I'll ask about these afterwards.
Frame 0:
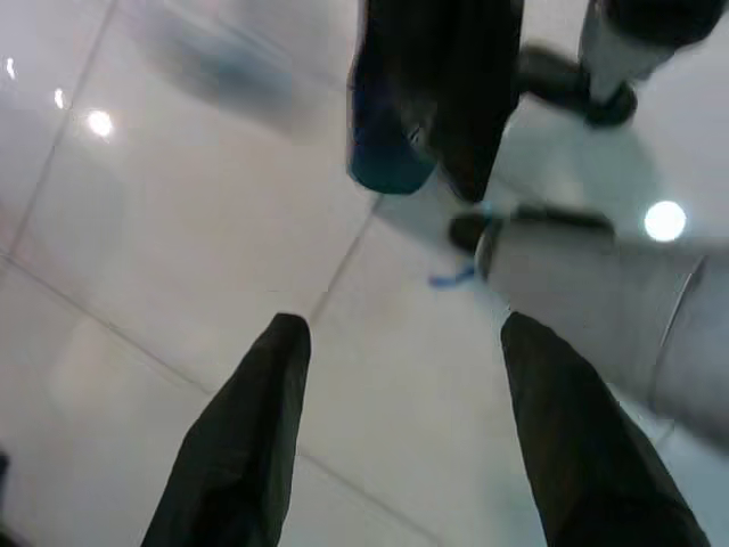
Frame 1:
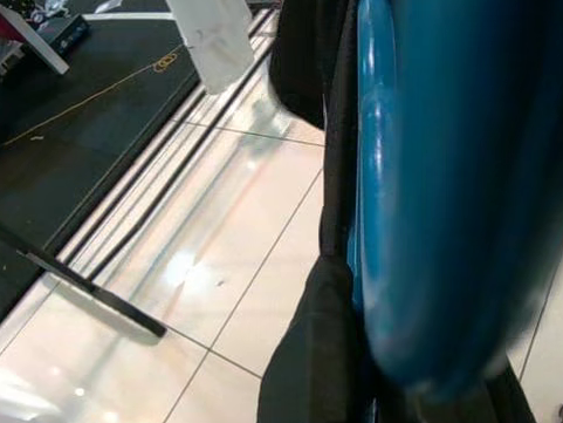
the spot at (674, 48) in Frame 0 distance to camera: 34.3 centimetres
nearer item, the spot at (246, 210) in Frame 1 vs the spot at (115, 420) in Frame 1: The spot at (115, 420) in Frame 1
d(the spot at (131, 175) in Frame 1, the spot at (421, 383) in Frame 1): 141.4 centimetres
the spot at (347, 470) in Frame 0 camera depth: 70.5 centimetres
